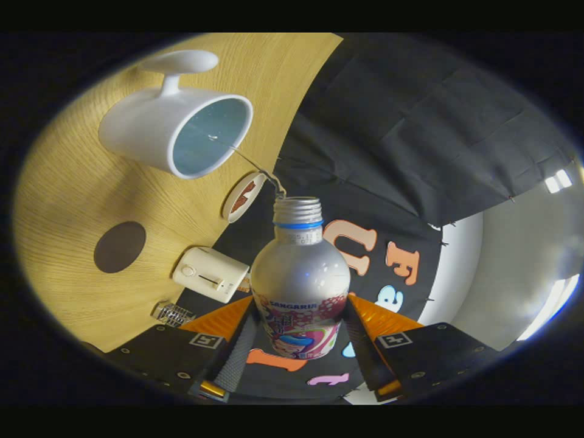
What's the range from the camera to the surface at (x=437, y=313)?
Its depth is about 127.5 centimetres.
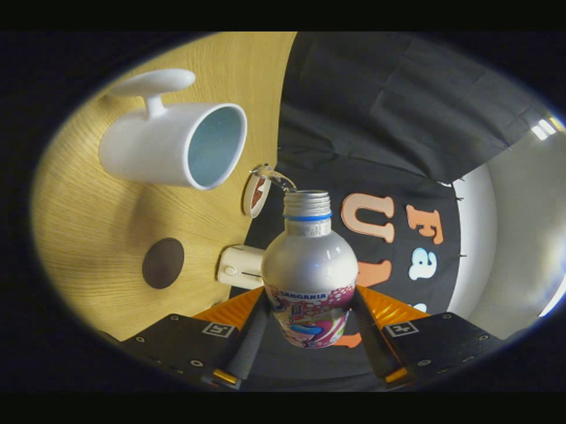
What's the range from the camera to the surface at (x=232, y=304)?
Its depth is about 10.9 centimetres.
